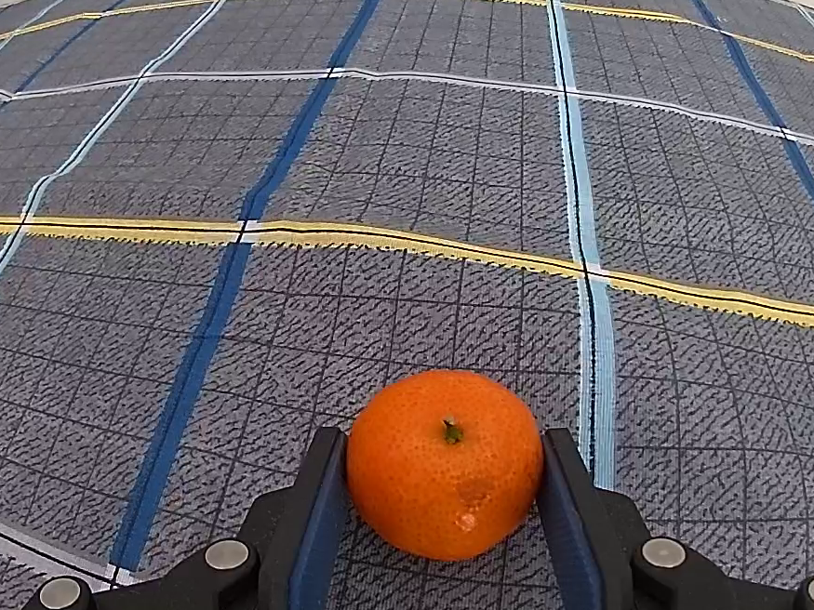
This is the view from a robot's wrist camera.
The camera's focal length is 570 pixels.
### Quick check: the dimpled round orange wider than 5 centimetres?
no

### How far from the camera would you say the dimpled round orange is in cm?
10 centimetres

